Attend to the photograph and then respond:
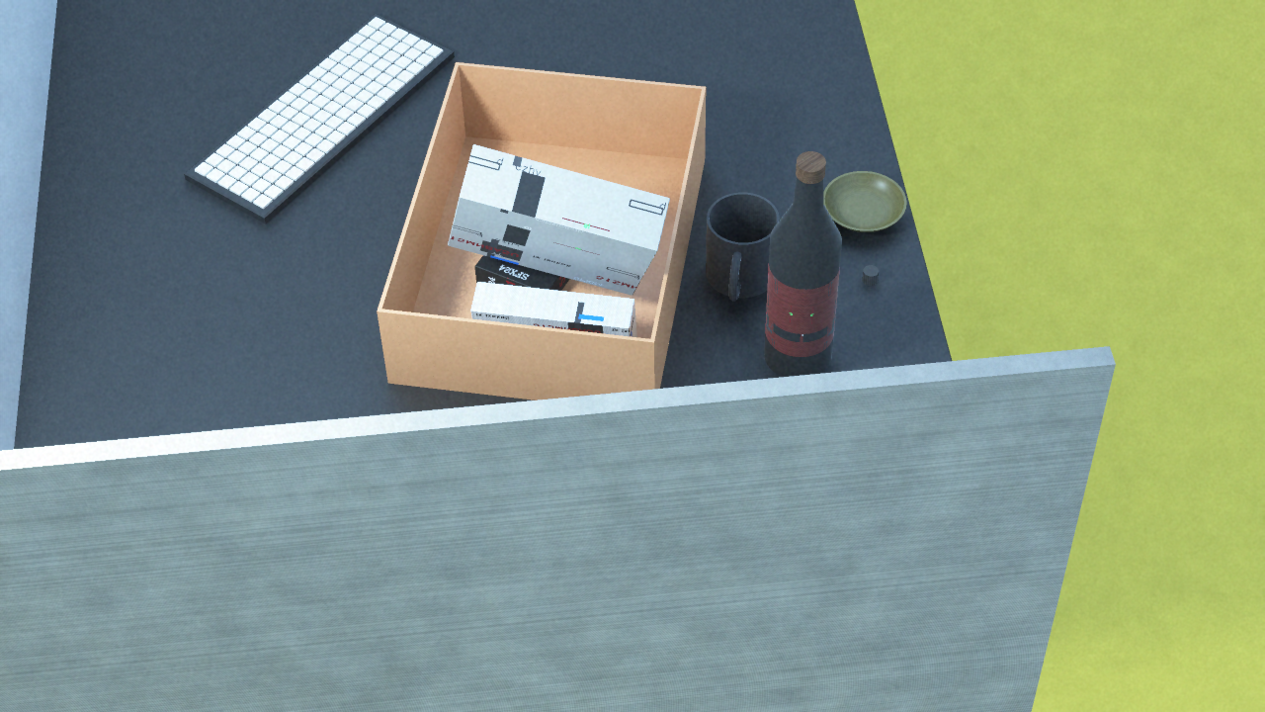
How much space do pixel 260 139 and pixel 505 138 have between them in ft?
0.979

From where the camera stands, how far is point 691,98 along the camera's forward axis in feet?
8.318

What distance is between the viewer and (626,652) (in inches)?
80.85

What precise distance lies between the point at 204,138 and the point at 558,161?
0.441m

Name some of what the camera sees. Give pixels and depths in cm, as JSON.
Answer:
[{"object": "box", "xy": [557, 221], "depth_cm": 223.8}, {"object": "bowl", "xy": [865, 201], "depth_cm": 256.0}]

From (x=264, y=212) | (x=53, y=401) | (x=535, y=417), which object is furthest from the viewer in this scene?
(x=264, y=212)

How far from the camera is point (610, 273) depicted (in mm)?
2351

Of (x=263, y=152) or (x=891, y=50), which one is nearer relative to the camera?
(x=263, y=152)

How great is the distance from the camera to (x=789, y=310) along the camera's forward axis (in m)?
2.304

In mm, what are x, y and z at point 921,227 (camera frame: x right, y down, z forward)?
(483, -214, 3593)

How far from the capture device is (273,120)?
8.684 ft

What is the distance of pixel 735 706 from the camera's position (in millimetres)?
2151

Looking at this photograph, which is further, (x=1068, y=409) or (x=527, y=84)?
(x=527, y=84)

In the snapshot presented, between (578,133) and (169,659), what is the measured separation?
2.985 feet

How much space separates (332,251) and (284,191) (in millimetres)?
108

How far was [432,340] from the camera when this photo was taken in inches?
91.52

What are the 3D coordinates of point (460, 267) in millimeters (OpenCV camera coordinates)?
(-200, -103, 2502)

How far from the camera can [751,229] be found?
2.494 metres
